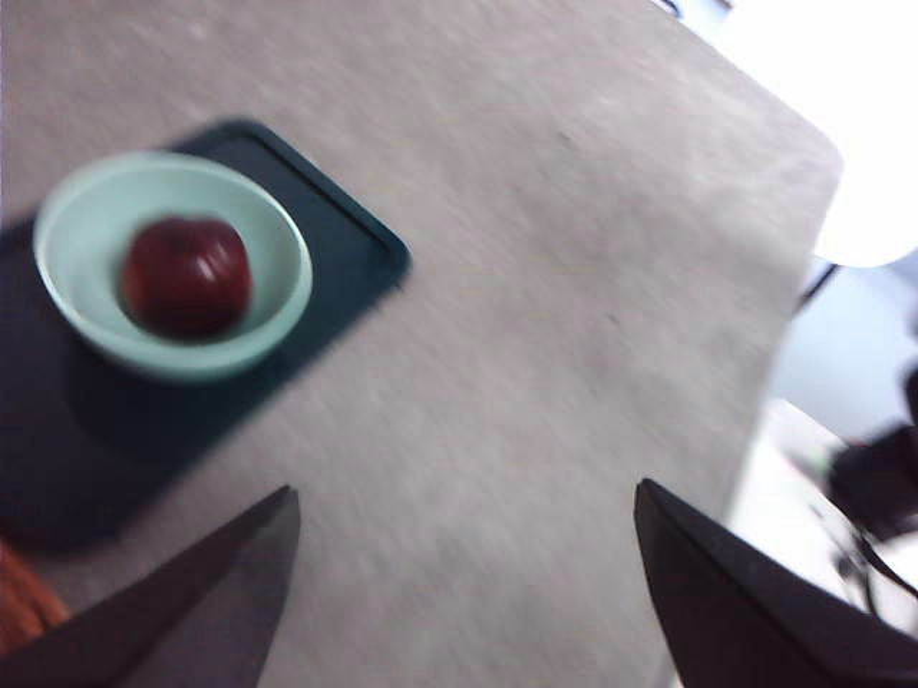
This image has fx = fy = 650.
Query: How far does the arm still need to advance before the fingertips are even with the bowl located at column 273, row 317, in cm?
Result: 22.5cm
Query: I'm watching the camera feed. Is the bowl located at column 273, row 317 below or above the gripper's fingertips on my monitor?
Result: above
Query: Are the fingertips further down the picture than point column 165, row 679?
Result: no
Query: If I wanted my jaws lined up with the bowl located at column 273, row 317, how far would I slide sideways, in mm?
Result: 105mm to the left
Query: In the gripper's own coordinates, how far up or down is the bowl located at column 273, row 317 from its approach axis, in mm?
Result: 36mm down
